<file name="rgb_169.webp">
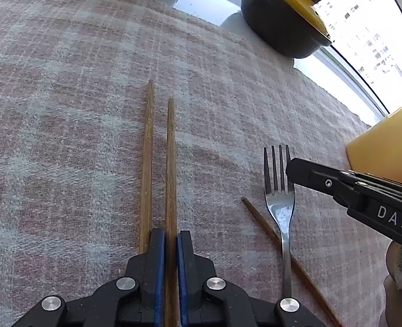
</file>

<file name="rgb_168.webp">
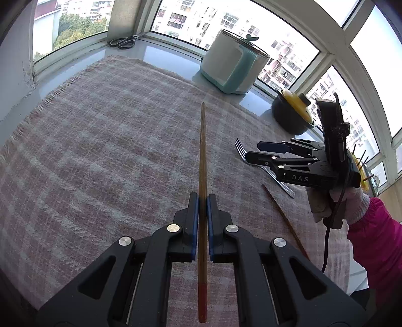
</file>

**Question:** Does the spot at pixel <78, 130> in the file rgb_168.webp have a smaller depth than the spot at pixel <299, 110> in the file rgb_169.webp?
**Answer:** yes

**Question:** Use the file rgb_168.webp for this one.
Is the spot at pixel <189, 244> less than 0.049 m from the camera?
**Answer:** no

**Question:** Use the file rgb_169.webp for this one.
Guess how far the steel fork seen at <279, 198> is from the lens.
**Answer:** 0.178 m

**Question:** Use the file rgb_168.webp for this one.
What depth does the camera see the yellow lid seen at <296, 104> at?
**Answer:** 0.380 m

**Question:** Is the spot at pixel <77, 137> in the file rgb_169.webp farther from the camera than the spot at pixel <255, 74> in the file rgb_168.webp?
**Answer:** no

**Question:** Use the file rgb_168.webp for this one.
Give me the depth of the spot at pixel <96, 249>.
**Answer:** 0.114 m

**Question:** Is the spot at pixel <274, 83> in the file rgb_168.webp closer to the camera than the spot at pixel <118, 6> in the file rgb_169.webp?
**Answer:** no

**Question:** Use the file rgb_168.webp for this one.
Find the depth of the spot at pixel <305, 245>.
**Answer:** 0.224 m

